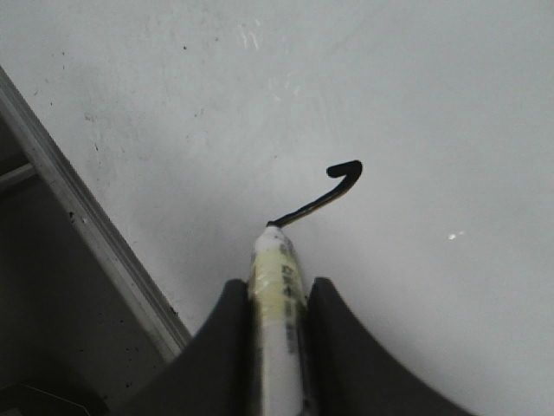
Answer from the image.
1. i need the depth for the surface at column 420, row 120
Round it. Say it as you would aloud.
Fifteen centimetres.
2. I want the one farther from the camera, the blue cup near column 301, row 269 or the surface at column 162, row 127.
Blue cup not found.
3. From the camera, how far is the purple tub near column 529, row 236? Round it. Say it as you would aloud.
Not visible.
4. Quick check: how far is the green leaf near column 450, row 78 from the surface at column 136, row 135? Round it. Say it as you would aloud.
Green leaf not visible.
